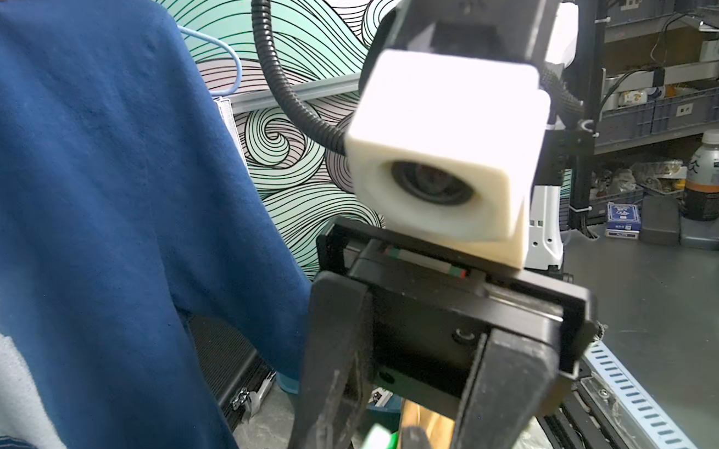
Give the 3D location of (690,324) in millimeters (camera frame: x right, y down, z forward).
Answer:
(496, 141, 547)

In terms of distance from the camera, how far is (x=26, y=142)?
18.8 centimetres

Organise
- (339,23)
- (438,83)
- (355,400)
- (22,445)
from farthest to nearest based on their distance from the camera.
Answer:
(339,23), (22,445), (355,400), (438,83)

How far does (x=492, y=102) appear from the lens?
67 millimetres

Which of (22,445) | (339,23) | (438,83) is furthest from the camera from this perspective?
(339,23)

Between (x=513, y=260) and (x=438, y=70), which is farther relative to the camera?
(x=513, y=260)

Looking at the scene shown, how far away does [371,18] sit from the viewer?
28.00 inches

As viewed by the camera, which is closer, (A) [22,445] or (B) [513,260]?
(B) [513,260]

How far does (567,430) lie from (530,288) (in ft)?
1.44

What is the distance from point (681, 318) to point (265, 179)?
2.549 feet

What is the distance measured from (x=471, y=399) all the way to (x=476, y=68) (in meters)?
0.09

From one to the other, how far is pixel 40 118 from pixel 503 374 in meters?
0.24

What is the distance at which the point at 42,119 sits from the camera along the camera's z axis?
7.62 inches

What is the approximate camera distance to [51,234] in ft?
0.66

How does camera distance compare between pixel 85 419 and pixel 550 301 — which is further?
pixel 85 419

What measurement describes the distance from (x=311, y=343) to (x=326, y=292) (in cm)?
1.8

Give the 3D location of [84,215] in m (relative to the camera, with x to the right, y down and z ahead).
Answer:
(-0.155, -0.004, 0.210)

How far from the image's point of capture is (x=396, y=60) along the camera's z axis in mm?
76

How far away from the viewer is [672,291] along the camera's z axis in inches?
24.04

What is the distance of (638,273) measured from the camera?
665mm

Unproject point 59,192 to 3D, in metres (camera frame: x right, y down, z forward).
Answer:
(-0.161, -0.016, 0.200)

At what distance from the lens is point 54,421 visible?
0.721ft

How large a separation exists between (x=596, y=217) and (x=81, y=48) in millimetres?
959
